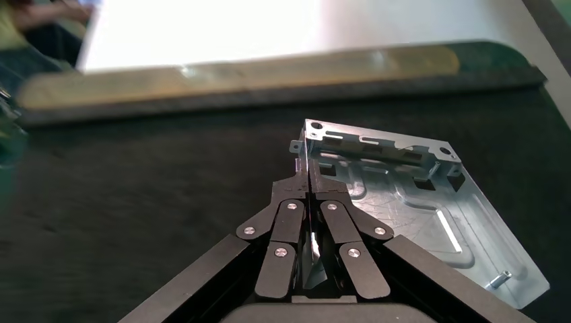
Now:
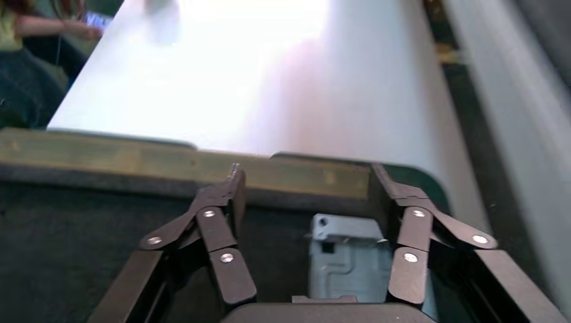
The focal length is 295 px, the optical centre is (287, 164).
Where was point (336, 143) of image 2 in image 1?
[387, 34]
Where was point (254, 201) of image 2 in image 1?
[319, 97]
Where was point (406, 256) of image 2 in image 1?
on the gripper
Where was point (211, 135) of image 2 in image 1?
[249, 51]
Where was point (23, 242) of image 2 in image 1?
[88, 177]
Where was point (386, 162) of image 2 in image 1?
[444, 41]
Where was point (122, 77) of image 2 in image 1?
[138, 15]
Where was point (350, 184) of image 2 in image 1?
[418, 65]
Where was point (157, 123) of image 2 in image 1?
[189, 51]
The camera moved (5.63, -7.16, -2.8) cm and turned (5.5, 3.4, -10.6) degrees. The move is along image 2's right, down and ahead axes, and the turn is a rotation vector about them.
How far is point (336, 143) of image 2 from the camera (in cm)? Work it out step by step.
Same point in image 1: (387, 34)
Lens distortion: small
Corrected for the turn = (387, 34) rotated by (-5.5, -3.4, 10.6) degrees = (383, 86)
Parallax in y = 86 - 143 = -57 px
Pixels from centre = 86 - 164 = -78 px
Depth = (focal length · move down - pixels from centre · move ahead) / parallax = (295 · (-7.16) - (-78) · (-2.8)) / (-57) = (-2112.2 - 218.4) / (-57) = -2330.6 / (-57) = 40.9 cm
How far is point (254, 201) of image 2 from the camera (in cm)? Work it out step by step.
Same point in image 1: (319, 97)
Lens distortion: small
Corrected for the turn = (319, 97) rotated by (-5.5, -3.4, 10.6) degrees = (310, 132)
Parallax in y = 132 - 201 = -69 px
Pixels from centre = 132 - 164 = -32 px
Depth = (focal length · move down - pixels from centre · move ahead) / parallax = (295 · (-7.16) - (-32) · (-2.8)) / (-69) = (-2112.2 - 89.6) / (-69) = -2201.8 / (-69) = 31.9 cm
